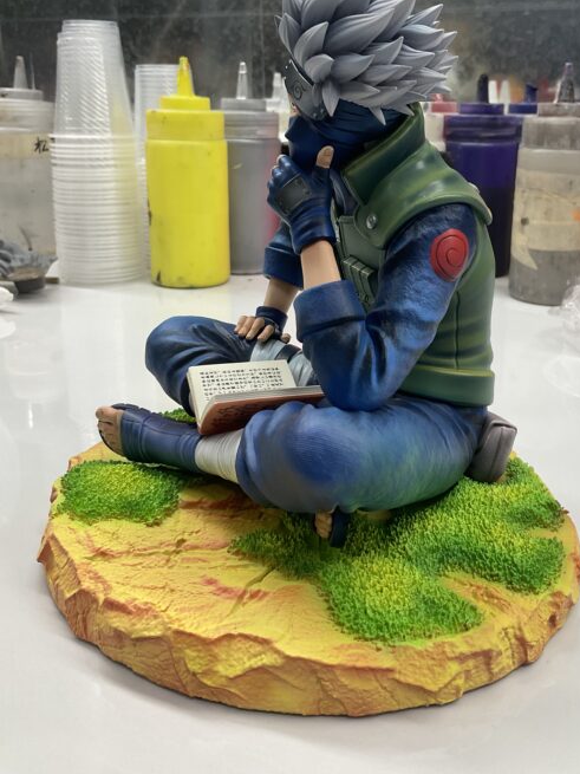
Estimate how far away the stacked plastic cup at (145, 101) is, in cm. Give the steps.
Edges: (160, 63), (148, 271)
True span ≈ 21.3 cm
Apparent span = √((160 − 148)² + (271 − 63)²) = 208 px
Focal length ≈ 790 px
Depth = focal length × true span ÷ apparent span = 790 × 21.3 ÷ 208 = 80.9 cm
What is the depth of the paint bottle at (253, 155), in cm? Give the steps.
Edges: (243, 61), (256, 274)
True span ≈ 21.4 cm
Apparent span = √((256 − 243)² + (274 − 61)²) = 213 px
Depth = focal length × true span ÷ apparent span = 790 × 21.4 ÷ 213 = 79.4 cm
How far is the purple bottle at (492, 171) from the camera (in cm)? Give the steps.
Edges: (497, 104), (497, 276)
True span ≈ 17.1 cm
Apparent span = 276 − 104 = 172 px
Depth = focal length × true span ÷ apparent span = 790 × 17.1 ÷ 172 = 78.5 cm
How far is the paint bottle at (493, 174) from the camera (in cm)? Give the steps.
Edges: (482, 76), (500, 276)
True span ≈ 20.1 cm
Apparent span = √((500 − 482)² + (276 − 76)²) = 201 px
Depth = focal length × true span ÷ apparent span = 790 × 20.1 ÷ 201 = 79.0 cm
